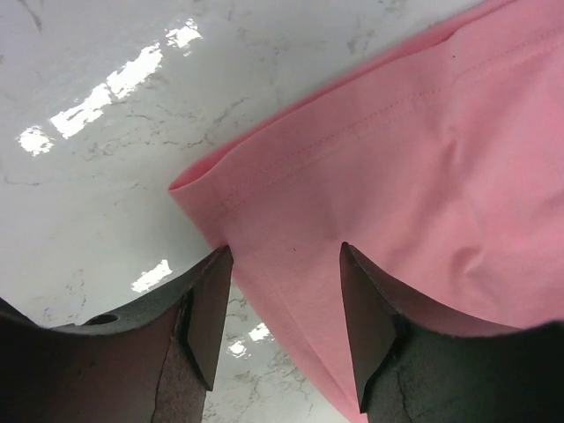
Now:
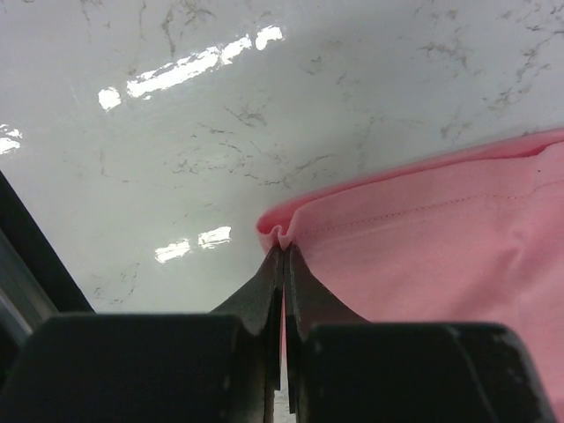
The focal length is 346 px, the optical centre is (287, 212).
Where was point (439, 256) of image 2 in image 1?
[384, 175]
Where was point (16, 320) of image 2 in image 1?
out of view
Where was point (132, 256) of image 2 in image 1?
[72, 263]
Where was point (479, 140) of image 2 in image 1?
[388, 46]
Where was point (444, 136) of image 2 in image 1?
[352, 49]
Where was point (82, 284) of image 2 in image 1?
[27, 310]
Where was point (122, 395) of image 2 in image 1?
on the gripper
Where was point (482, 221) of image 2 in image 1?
[414, 127]
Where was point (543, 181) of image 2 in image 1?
[459, 72]
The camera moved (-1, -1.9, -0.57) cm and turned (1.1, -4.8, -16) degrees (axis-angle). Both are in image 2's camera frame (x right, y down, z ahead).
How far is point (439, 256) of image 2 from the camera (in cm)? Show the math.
Same point in image 1: (384, 175)
Lens distortion: small
Without the rotation = (384, 175) rotated by (-1.1, 4.8, 16) degrees = (421, 214)
Parallax in y = 214 - 256 = -42 px
Pixels from centre = 214 - 212 = 2 px
Depth = (focal length * move down - pixels from centre * move ahead) / parallax = (346 * (-1.9) - 2 * (-0.57)) / (-42) = (-657.4 - (-1.14)) / (-42) = -656.26 / (-42) = 15.6 cm
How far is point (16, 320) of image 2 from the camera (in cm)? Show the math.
Same point in image 1: out of view, so can't triangulate
Estimated depth ≈ 16.2 cm
